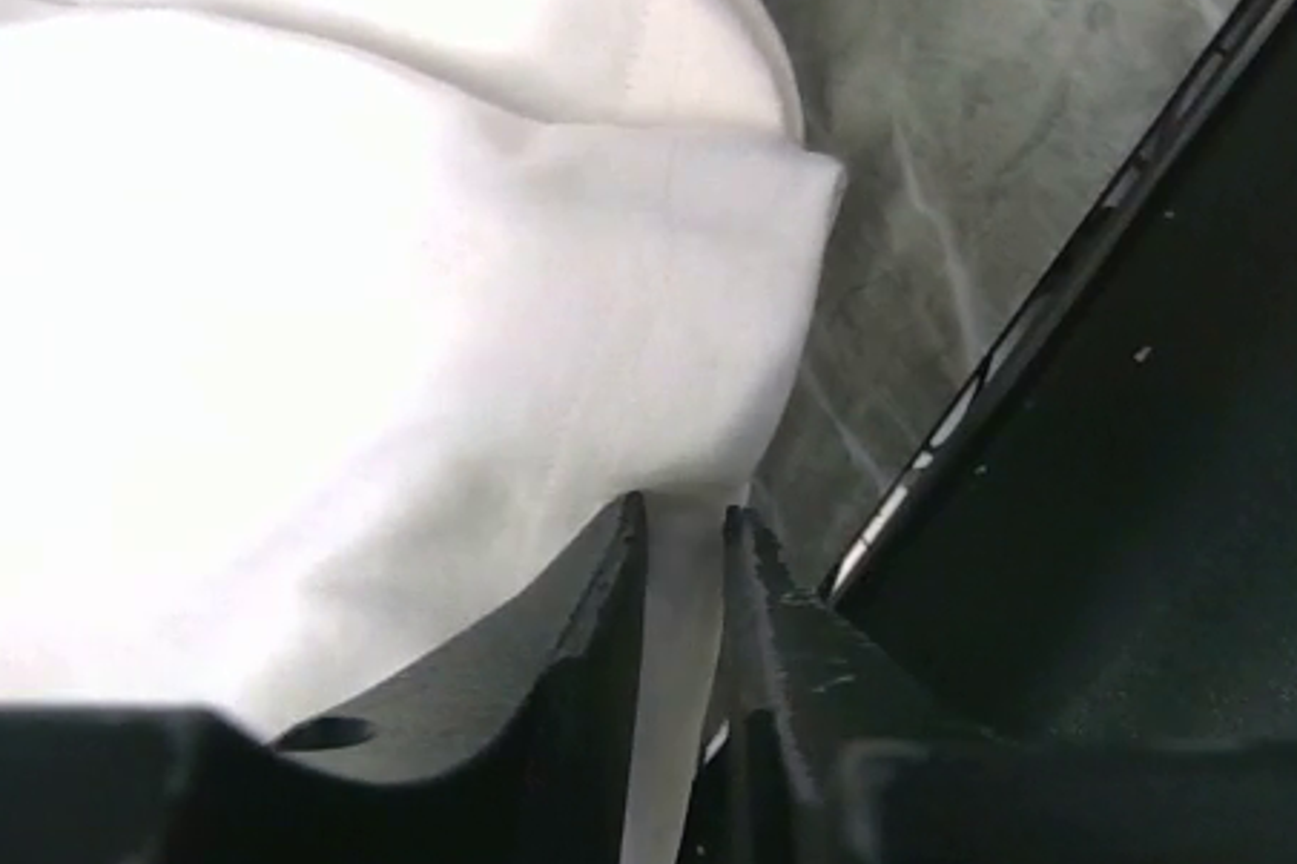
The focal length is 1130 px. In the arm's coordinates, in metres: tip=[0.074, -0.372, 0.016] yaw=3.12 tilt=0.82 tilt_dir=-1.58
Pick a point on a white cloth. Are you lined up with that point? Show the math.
White cloth: pixel (319, 205)
Where the gripper would land if it went straight down: (683, 531)
Gap right in the image ≈ -0.048 m
Gap up in the image ≈ 0.043 m
Image right, in the arm's axes = (cos(yaw), sin(yaw)) = (cos(3.12), sin(3.12)) = (-1.000, 0.022)
Image up, in the arm's axes = (-sin(yaw), cos(yaw)) = (-0.022, -1.000)
Move = gap right × image right + gap up × image up = -0.048 × (-1.000, 0.022) + 0.043 × (-0.022, -1.000) = (0.047, -0.044) m
Goal = tip + move = (0.074, -0.372) + (0.047, -0.044) = (0.121, -0.416) m
Distance to move = √(0.047² + (-0.044)²) = 0.064 m
Lined up (within 0.02 m)? 0.064 ≥ 0.02, so no
